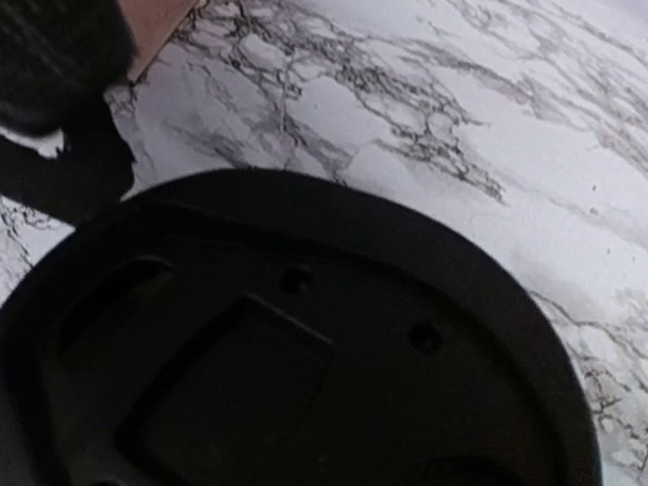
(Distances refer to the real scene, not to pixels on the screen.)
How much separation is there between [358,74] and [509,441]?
0.257 meters

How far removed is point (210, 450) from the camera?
0.051 meters

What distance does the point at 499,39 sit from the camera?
1.077ft

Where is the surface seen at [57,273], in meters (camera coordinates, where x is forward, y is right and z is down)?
(0.063, -0.037, 0.005)

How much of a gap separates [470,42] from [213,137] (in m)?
0.197

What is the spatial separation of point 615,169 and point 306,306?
27.4cm

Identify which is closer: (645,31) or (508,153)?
(508,153)

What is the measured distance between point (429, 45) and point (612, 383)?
9.13 inches

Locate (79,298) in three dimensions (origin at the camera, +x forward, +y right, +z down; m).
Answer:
(0.062, -0.033, 0.008)

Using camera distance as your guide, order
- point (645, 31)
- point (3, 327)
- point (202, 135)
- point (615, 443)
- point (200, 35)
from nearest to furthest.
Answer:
point (3, 327) → point (615, 443) → point (202, 135) → point (200, 35) → point (645, 31)

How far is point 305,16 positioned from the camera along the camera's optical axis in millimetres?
313

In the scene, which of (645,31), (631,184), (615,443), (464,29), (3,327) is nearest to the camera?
(3,327)

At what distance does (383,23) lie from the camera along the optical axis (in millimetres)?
318

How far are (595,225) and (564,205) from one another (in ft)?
0.066

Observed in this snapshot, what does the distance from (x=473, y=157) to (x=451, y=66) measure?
0.081m

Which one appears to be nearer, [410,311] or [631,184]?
[410,311]

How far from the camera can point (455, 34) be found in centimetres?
32.4

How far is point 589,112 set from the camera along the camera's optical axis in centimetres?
29.4

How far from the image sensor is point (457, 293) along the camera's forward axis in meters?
0.067

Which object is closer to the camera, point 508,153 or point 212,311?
point 212,311

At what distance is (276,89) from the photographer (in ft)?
0.872

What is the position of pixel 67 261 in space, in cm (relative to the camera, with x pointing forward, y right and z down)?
(6.5, -3.6, 0.3)

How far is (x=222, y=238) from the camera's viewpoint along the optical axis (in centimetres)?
7.0
